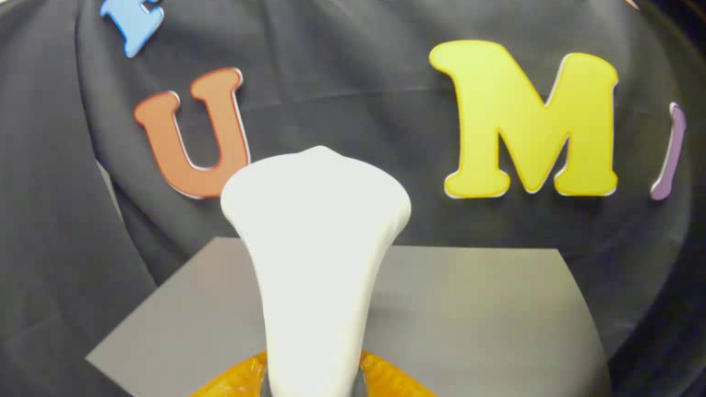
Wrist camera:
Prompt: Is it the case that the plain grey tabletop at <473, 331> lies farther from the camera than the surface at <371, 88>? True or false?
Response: false

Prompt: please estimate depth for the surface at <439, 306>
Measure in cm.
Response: 25.9 cm

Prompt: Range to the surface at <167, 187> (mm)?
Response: 592 mm

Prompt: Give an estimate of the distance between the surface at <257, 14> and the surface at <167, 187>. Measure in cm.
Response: 47.8 cm

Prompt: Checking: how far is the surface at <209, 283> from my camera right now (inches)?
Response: 12.9 in

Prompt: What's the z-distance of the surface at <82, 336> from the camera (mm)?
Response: 396 mm

